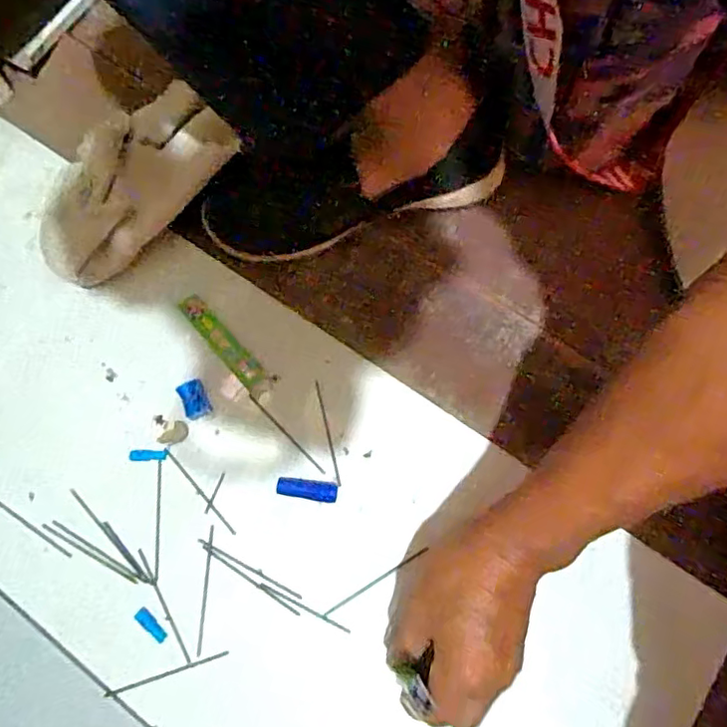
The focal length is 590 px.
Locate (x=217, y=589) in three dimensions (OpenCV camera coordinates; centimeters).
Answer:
(-10.9, 16.8, 44.2)

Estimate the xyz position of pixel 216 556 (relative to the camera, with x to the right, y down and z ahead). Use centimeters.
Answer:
(-11.1, 14.6, 45.1)

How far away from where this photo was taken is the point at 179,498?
18.35 inches

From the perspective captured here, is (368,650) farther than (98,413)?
No

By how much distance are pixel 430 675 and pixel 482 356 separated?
0.836 feet

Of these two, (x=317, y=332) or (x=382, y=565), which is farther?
(x=317, y=332)

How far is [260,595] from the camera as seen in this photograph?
17.38 inches

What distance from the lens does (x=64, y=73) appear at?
2.111 feet

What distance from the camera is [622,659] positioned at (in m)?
0.421

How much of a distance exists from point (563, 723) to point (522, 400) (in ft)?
0.772

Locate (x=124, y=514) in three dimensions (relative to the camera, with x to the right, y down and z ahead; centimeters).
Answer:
(-18.5, 11.7, 46.1)

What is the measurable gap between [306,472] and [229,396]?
9.0cm

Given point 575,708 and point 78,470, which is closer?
point 575,708

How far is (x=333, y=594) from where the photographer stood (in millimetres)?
439

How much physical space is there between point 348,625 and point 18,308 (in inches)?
15.19

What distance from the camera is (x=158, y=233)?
1.669ft

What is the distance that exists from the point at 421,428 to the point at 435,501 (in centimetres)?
5.9

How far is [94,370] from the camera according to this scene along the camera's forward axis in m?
0.502

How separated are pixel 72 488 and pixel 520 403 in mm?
365

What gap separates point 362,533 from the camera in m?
0.454

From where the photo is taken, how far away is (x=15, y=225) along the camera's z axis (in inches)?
21.30
